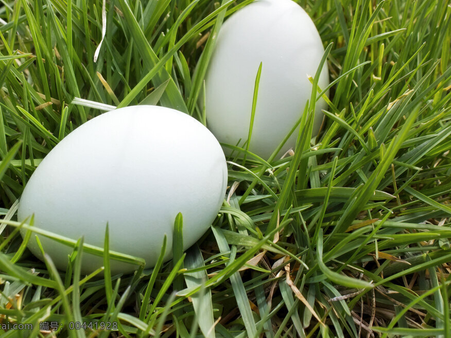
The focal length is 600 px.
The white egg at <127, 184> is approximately 4.1 centimeters in width.
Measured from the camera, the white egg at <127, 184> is 15.5 centimeters away.
